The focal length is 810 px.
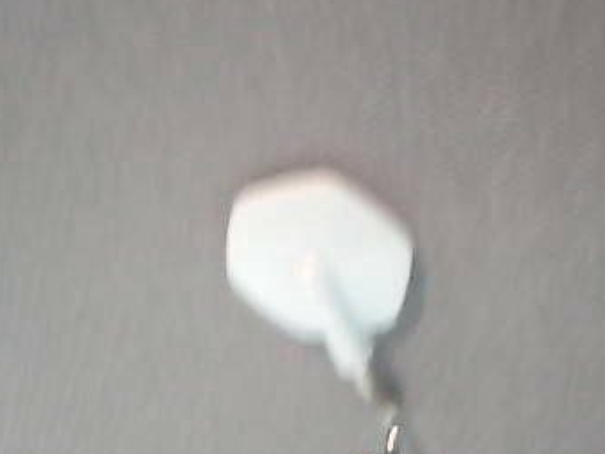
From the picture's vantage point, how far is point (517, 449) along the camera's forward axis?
14.0cm

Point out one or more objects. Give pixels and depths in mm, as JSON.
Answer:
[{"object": "short dark metal hook", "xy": [390, 449], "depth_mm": 150}]

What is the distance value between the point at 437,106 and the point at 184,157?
0.041m

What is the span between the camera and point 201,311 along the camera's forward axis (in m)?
0.144

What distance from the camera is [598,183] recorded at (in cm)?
10.9

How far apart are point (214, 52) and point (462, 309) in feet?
0.178

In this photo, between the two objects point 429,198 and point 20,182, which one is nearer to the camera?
point 429,198

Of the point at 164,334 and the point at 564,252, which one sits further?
the point at 164,334

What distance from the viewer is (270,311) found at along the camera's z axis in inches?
5.48

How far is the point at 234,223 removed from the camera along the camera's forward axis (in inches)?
5.16

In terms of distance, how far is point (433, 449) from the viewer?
0.147m

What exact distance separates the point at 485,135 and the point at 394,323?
0.037 m

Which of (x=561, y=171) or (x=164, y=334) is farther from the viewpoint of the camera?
(x=164, y=334)

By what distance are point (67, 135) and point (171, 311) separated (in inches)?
1.44

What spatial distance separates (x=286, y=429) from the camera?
155 millimetres

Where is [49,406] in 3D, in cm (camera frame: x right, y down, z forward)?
(-5.4, 3.8, 17.4)

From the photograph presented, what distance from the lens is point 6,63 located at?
127 mm

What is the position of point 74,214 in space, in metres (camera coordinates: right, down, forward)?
(-0.039, -0.002, 0.140)
